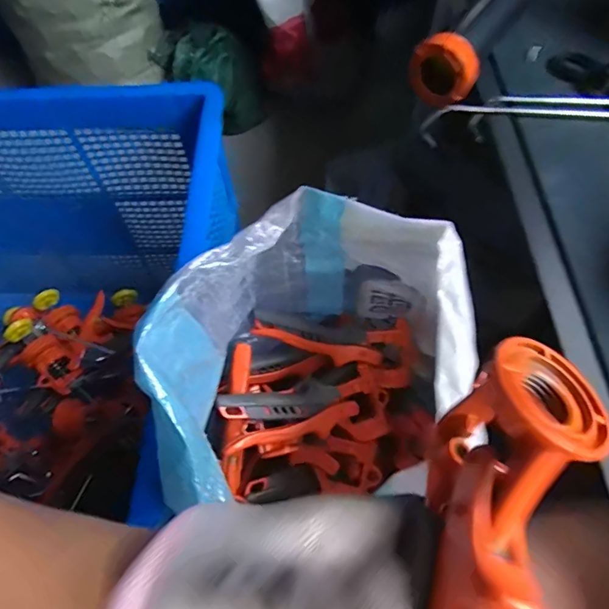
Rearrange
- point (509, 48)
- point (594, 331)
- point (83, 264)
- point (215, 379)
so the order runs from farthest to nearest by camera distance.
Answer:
point (83, 264)
point (509, 48)
point (215, 379)
point (594, 331)

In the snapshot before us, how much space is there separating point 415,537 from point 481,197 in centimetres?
73.9

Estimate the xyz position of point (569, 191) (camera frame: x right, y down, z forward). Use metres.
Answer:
(0.227, -0.097, 0.387)

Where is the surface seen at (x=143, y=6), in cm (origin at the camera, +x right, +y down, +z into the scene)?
(-42.4, -78.5, 119.2)

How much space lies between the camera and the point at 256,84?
4.412ft

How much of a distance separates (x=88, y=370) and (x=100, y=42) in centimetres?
91.1

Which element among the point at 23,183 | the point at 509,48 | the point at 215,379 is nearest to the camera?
the point at 215,379

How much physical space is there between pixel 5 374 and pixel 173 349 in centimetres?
67.8

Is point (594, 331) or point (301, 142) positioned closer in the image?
point (594, 331)

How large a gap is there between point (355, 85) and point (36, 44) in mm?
832

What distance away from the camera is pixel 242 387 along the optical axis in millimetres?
505

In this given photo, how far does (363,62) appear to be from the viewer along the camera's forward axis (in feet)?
3.59

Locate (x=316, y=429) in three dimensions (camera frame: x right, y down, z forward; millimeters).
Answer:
(13, 135, 491)

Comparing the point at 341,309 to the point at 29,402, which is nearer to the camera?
the point at 341,309

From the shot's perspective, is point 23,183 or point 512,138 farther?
point 23,183

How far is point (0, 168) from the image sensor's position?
725 millimetres

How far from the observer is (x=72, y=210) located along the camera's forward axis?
811mm

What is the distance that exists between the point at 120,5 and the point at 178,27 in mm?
190

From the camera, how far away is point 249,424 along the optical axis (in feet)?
1.63

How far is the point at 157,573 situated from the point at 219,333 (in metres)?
0.31

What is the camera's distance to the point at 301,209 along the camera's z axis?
39.9 centimetres

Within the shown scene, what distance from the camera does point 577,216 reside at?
37.0 cm

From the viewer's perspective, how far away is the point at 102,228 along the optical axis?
846 mm
